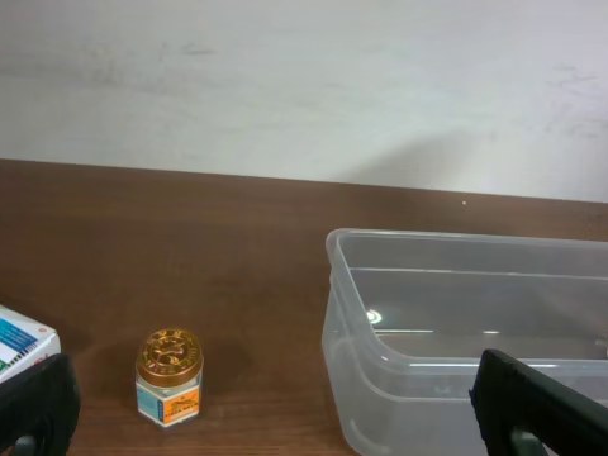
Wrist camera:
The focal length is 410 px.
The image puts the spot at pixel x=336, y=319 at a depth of 28.3 cm.
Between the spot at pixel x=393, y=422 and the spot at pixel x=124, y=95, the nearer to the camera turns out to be the spot at pixel x=393, y=422.
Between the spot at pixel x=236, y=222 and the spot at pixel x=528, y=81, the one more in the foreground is the spot at pixel x=236, y=222.
